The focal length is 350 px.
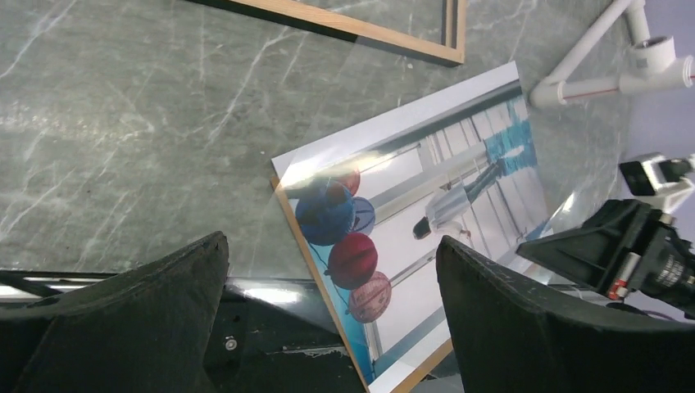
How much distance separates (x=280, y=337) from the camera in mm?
346

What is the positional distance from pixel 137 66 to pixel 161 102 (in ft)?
0.102

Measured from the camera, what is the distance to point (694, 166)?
0.344 meters

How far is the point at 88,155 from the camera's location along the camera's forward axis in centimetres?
26.3

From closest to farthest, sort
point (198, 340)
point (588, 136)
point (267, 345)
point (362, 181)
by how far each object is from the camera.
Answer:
point (198, 340), point (267, 345), point (362, 181), point (588, 136)

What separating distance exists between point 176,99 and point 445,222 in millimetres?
330

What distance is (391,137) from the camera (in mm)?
401

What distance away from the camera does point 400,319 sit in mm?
415

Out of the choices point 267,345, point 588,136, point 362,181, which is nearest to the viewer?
point 267,345

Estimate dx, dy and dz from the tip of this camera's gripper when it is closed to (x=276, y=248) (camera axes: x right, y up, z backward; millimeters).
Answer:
(-61, -31, -192)

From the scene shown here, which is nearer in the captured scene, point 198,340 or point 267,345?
point 198,340

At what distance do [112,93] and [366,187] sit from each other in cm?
24.3

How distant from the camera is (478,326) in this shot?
0.101 m

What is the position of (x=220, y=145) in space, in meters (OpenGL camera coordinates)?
(-0.110, 0.047, -0.311)

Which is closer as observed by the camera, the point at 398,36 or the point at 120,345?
the point at 120,345

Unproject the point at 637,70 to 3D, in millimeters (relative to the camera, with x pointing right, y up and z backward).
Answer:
(336, 149, -404)

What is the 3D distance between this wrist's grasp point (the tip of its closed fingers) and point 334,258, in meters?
0.224

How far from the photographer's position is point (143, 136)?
11.04 inches

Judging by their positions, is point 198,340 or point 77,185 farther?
point 77,185

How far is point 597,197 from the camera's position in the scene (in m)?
0.664

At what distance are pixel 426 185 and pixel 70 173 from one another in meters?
0.347

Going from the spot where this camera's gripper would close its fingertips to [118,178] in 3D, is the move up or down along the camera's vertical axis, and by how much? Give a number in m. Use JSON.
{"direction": "up", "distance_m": 0.033}

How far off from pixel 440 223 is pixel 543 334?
387 millimetres

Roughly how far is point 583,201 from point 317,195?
0.540 m

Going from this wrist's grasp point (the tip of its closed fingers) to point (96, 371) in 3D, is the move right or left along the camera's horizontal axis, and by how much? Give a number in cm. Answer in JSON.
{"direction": "left", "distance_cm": 4.4}

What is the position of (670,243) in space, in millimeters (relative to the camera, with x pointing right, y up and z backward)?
(317, -44, -343)

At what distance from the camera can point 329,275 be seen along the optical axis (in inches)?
14.41
